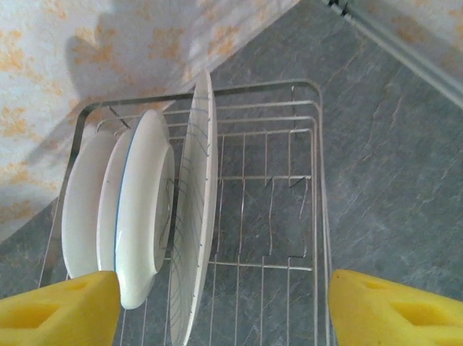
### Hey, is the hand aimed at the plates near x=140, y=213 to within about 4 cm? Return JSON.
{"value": false}

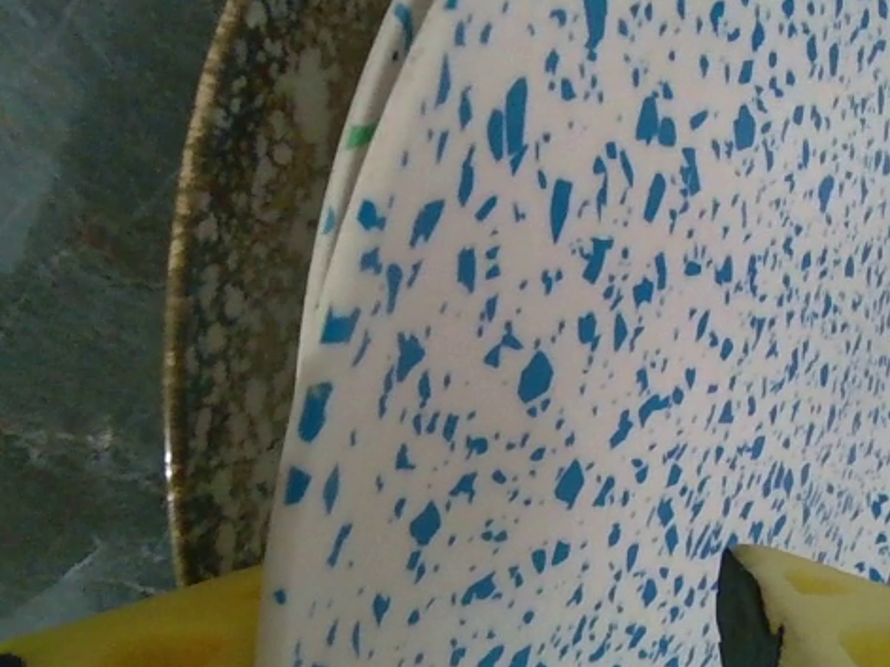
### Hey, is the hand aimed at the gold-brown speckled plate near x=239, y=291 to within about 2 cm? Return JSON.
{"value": false}

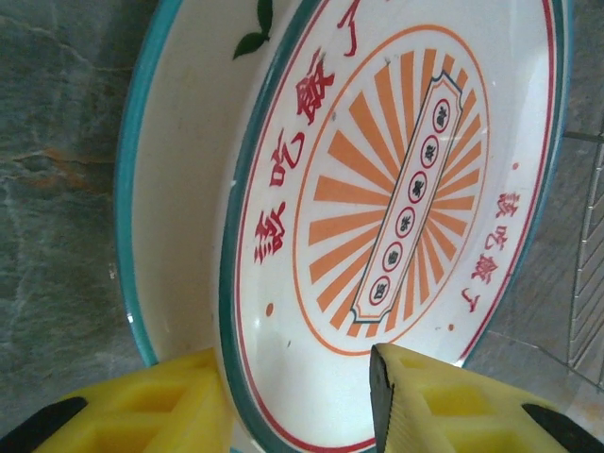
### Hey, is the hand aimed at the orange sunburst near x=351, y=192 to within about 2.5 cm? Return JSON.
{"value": false}

